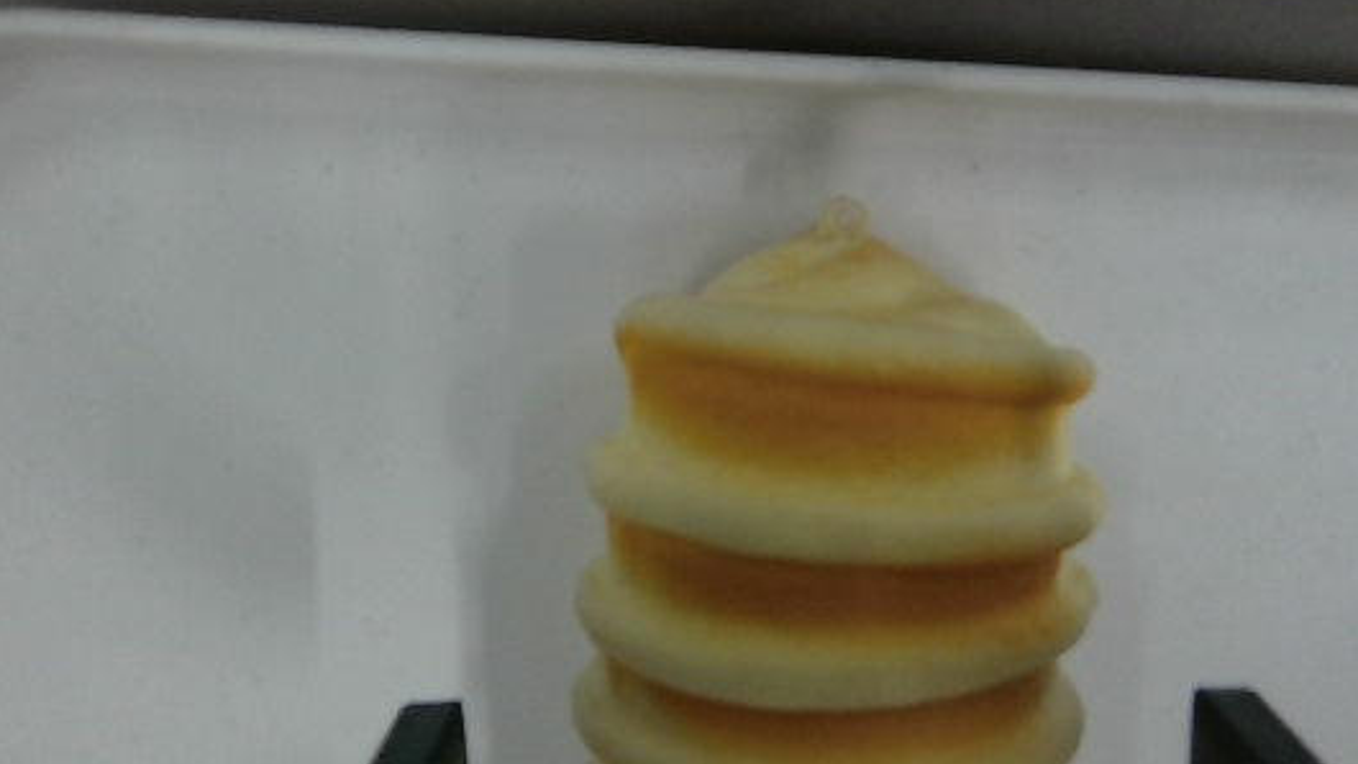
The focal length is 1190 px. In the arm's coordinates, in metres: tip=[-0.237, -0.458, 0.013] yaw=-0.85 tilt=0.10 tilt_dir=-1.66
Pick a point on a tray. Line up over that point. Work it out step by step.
Tray: at (270, 293)
Where the gripper would land: (820, 721)
Error right in the image: about -0.071 m
Error up in the image: about 0.058 m
Image right, in the arm's axes = (cos(yaw), sin(yaw)) = (cos(-0.85), sin(-0.85)) = (0.660, -0.751)
Image up, in the arm's axes = (-sin(yaw), cos(yaw)) = (0.751, 0.660)
Move = error right * image right + error up * image up = -0.071 * (0.660, -0.751) + 0.058 * (0.751, 0.660) = (-0.003, 0.092) m
New position = tip + move = (-0.237, -0.458) + (-0.003, 0.092) = (-0.240, -0.366) m
Distance to move = sqrt((-0.003)^2 + 0.092^2) = 0.092 m
Lined up to begin with (within 0.02 m)? 0.092 >= 0.02, so no
